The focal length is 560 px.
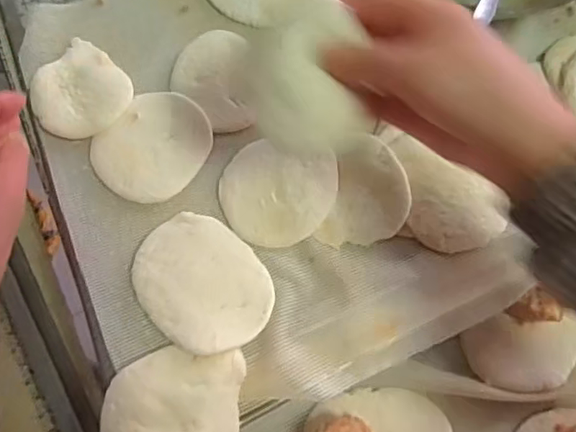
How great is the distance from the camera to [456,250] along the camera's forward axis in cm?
40.1

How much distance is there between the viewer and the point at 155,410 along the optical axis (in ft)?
1.181

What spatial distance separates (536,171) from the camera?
9.92 inches

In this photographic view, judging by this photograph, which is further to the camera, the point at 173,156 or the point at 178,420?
the point at 173,156

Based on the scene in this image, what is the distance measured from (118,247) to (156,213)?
36 mm

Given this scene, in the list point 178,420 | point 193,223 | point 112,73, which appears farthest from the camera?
point 112,73

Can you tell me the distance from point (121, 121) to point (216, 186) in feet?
0.301

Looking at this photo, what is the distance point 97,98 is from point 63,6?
0.388 feet

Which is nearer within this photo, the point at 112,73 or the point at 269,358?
the point at 269,358

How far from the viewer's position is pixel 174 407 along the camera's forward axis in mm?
361

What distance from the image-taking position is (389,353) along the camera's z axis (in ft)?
1.309

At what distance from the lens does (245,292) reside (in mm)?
389

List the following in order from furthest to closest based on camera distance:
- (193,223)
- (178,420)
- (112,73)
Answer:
(112,73) → (193,223) → (178,420)

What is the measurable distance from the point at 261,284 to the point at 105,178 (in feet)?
0.455

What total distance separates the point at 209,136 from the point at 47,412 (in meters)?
0.243

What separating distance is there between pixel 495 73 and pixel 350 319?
20.2 centimetres

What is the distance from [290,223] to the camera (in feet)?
1.318

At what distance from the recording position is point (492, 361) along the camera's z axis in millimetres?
425

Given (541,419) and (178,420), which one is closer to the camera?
(178,420)

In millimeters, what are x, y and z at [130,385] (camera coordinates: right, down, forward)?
(-98, 103, 362)

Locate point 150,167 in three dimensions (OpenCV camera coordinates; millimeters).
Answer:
(-105, -37, 419)

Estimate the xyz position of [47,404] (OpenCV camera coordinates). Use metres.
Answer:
(-0.184, 0.141, 0.446)

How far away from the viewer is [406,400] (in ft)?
1.351
